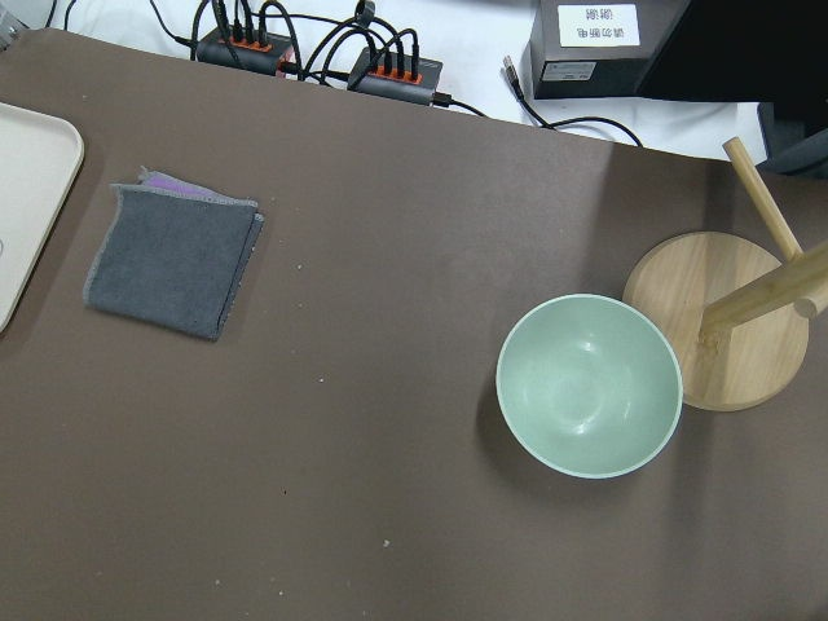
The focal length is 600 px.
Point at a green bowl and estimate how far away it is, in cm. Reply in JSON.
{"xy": [588, 369], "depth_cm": 47.7}
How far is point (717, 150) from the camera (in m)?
0.647
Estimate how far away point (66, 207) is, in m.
0.541
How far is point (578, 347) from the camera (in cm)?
47.8
